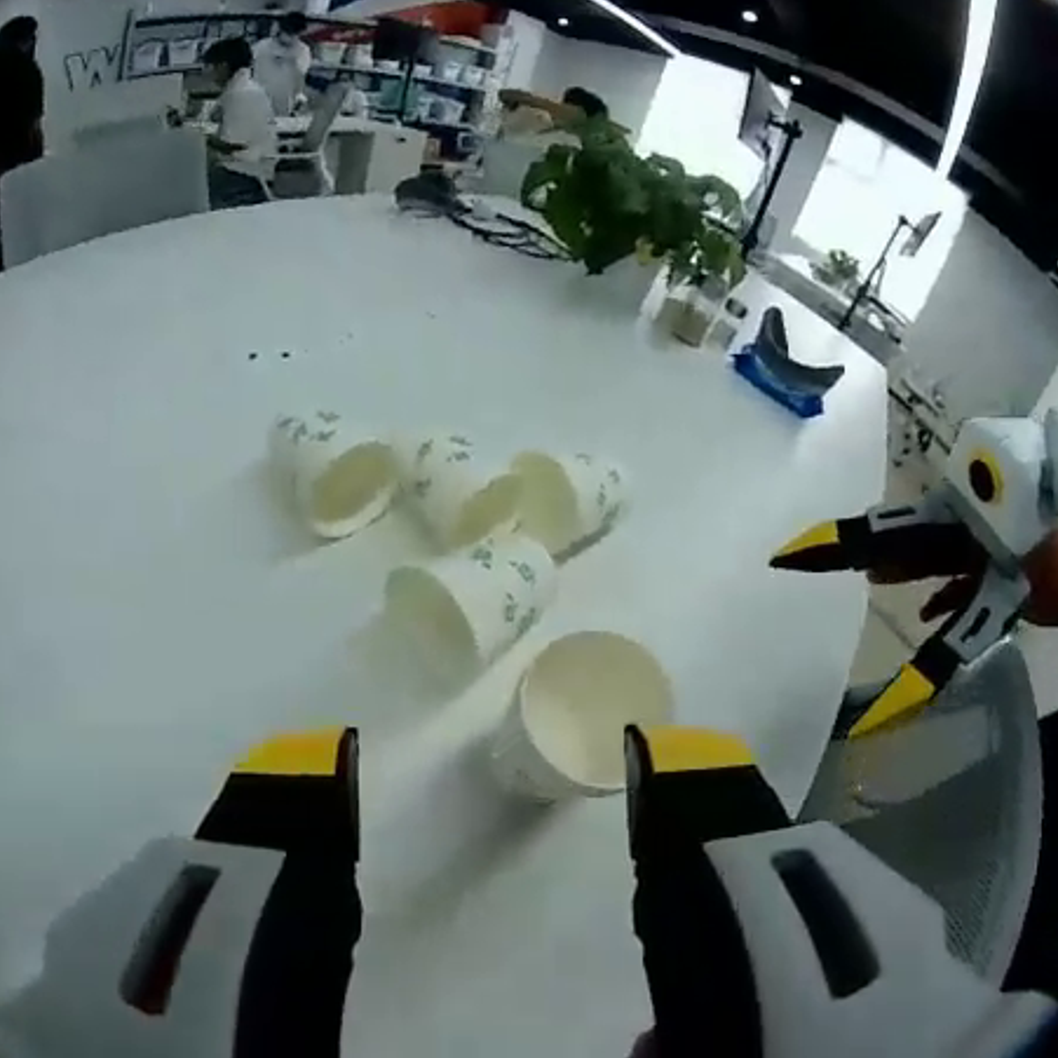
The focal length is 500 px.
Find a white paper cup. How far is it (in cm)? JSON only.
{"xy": [460, 606], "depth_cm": 24.5}
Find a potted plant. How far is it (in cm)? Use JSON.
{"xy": [632, 212], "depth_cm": 60.5}
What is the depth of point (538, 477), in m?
0.34
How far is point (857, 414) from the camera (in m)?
0.83
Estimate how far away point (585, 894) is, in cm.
20.3
